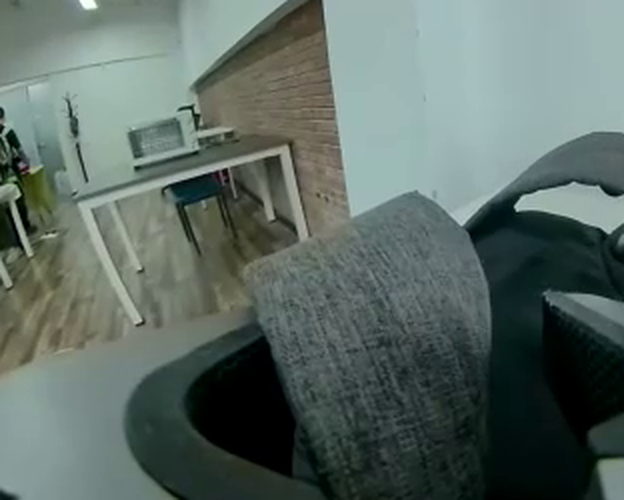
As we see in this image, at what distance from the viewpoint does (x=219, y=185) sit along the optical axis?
2.624 meters

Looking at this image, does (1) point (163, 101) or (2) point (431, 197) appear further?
(1) point (163, 101)

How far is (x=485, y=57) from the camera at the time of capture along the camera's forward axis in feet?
1.757

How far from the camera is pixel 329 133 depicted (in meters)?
1.444

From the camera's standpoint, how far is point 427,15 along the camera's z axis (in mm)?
467

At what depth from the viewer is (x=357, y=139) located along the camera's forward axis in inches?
33.66

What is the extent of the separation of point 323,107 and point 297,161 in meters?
0.563

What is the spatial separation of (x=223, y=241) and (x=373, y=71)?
2.360 metres

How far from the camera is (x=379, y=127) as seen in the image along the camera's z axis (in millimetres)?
733

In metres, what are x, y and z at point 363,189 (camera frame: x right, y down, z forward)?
(0.153, -0.186, 0.935)

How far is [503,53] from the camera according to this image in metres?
0.488

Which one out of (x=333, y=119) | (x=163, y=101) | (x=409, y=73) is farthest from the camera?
(x=163, y=101)

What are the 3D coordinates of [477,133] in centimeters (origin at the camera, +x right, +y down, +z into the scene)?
(40.1, -28.2, 63.6)

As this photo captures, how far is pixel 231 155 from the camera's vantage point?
1.853 meters

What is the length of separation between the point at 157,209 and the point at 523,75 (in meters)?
4.470

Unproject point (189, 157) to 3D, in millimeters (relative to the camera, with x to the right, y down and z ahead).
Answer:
(-825, -559, 2001)

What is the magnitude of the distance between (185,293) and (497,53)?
7.464 feet

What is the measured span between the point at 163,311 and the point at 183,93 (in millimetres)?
4514

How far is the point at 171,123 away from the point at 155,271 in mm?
1239

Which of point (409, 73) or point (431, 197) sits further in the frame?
point (431, 197)

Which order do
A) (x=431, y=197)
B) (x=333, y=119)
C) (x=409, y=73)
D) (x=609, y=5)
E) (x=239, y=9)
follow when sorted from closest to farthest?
(x=609, y=5) < (x=409, y=73) < (x=431, y=197) < (x=333, y=119) < (x=239, y=9)

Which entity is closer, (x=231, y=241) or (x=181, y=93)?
(x=231, y=241)

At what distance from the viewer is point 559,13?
1.084ft
